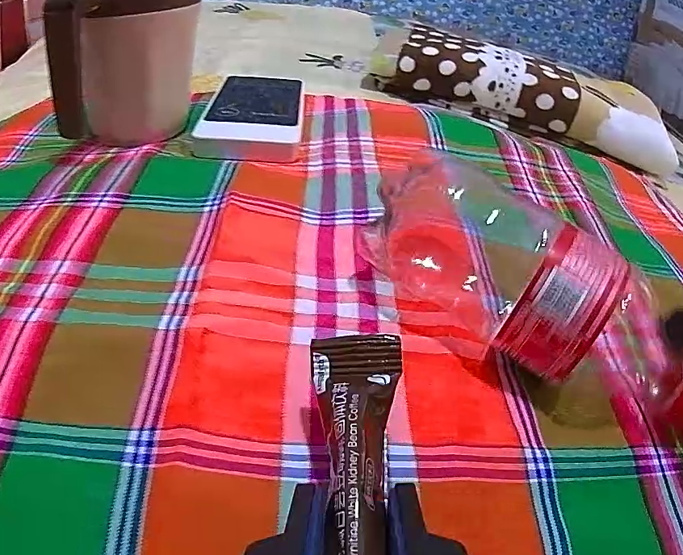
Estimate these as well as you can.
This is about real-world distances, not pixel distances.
Now find how far point (680, 77) is from point (533, 409).
52.1 inches
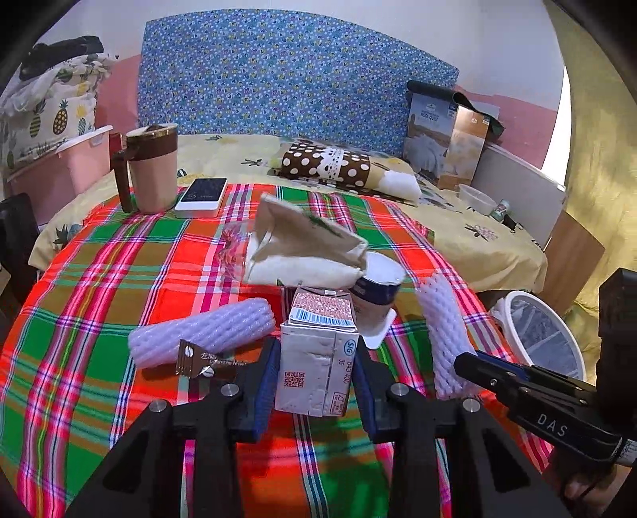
Now find how far point (181, 221) is from point (164, 410).
11.8 inches
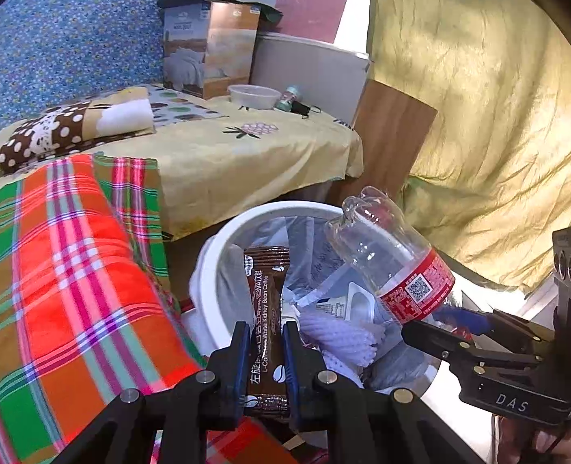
Now find how far point (133, 219) is from point (435, 334).
16.0 inches
